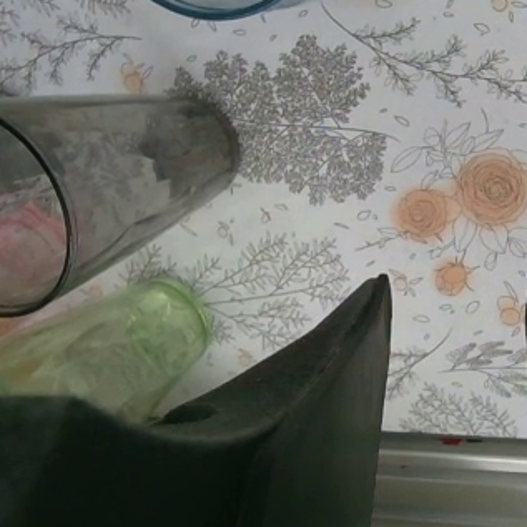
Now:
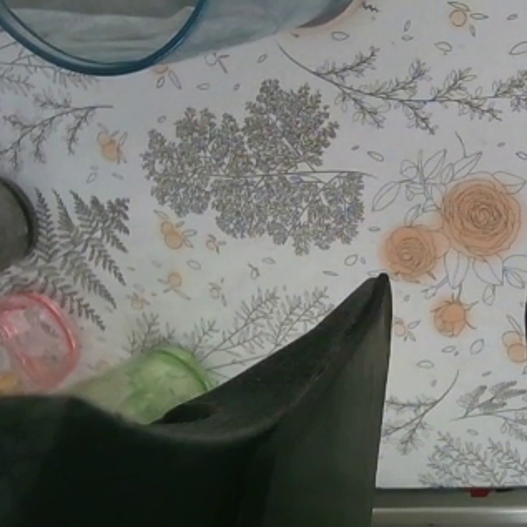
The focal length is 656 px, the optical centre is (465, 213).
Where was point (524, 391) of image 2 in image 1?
[510, 352]
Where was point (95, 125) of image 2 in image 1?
[120, 55]
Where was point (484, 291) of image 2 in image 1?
[487, 257]
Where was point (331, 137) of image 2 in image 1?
[361, 97]
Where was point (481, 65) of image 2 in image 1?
[514, 50]
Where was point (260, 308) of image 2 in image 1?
[266, 251]
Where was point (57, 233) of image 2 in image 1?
hidden
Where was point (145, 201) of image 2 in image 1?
hidden
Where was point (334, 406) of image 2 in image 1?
on the gripper
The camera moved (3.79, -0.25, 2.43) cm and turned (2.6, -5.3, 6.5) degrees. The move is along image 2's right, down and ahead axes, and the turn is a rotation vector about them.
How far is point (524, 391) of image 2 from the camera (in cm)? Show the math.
Match in image 1: (510, 352)
Lens distortion: small
With the camera's turn undone = (510, 352) rotated by (-2.6, 5.3, -6.5) degrees = (590, 376)
Parallax in x = 590 - 524 = 66 px
Pixels from centre = 590 - 465 = 125 px
Depth = (focal length * move right - pixels from centre * move ahead) / parallax = (656 * 3.79 - 125 * 2.43) / 66 = (2486.24 - 303.75) / 66 = 2182.49 / 66 = 33.1 cm
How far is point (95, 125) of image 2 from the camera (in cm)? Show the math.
Match in image 1: (120, 55)
Lens distortion: small
With the camera's turn undone = (120, 55) rotated by (-2.6, 5.3, -6.5) degrees = (183, 127)
Parallax in x = 183 - 95 = 88 px
Pixels from centre = 183 - 465 = -282 px
Depth = (focal length * move right - pixels from centre * move ahead) / parallax = (656 * 3.79 - (-282) * 2.43) / 88 = (2486.24 - (-685.26)) / 88 = 3171.5 / 88 = 36.0 cm
